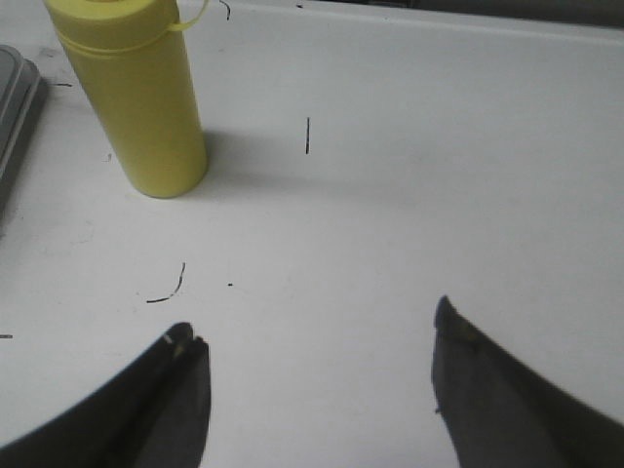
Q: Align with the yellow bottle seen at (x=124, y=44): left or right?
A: left
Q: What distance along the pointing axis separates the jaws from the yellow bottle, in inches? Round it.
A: 6 in
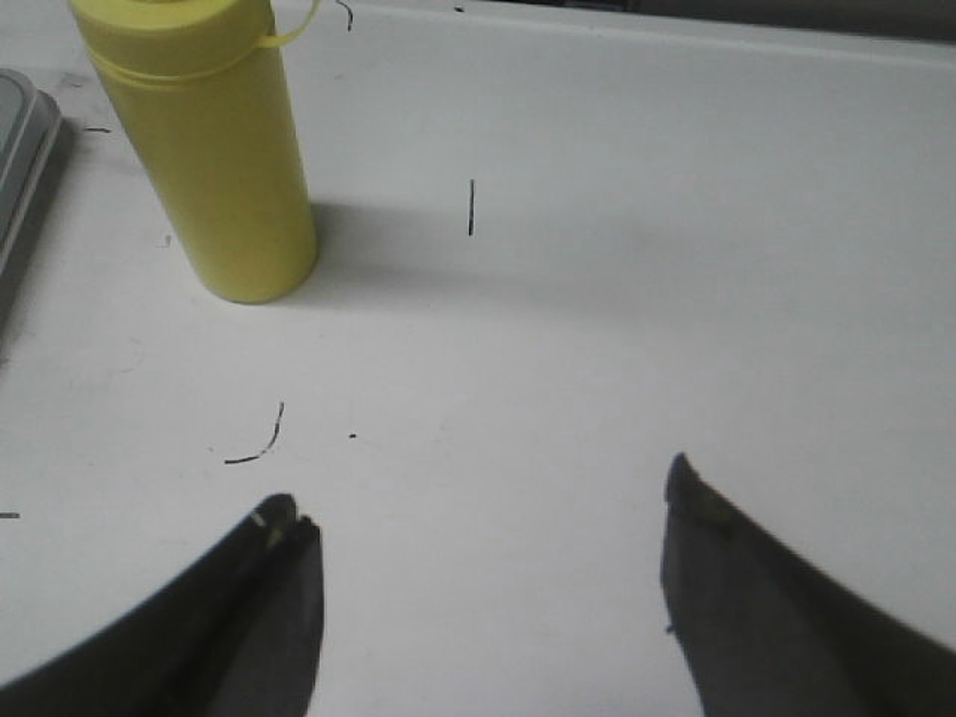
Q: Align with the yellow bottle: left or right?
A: left
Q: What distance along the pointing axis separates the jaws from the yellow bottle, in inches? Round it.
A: 6 in
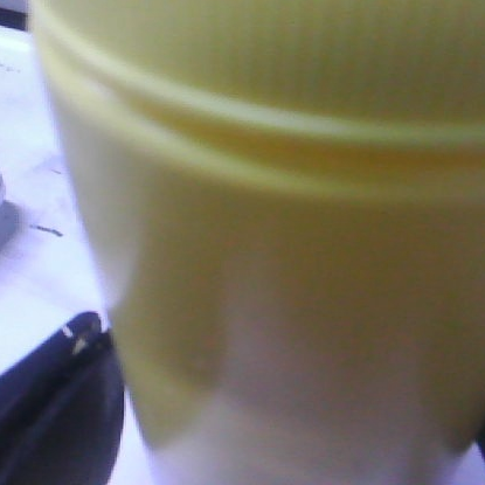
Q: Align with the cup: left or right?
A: right
